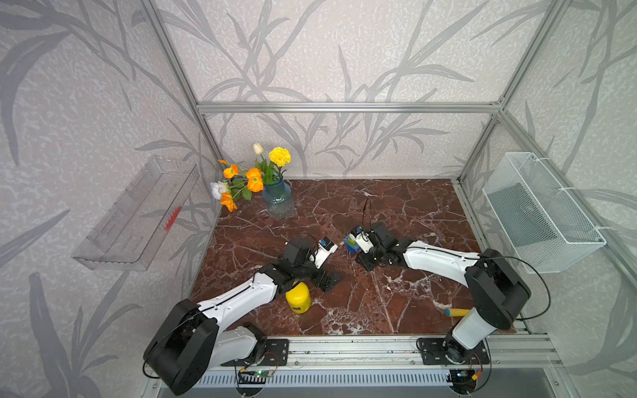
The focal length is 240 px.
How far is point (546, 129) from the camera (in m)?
0.79
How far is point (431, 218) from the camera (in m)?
1.08
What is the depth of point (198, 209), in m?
1.02
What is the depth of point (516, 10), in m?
0.74
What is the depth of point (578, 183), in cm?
68.7
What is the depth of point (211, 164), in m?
1.12
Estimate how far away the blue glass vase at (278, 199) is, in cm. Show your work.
Edges: (265, 203), (291, 195)
Physical size ≈ 11.1 cm
Size in the image = √((291 - 265)² + (203 - 195)²) = 27 px
Distance from the camera = focal length × physical size / size in the image = 240 × 11.1 / 27 = 98.7 cm
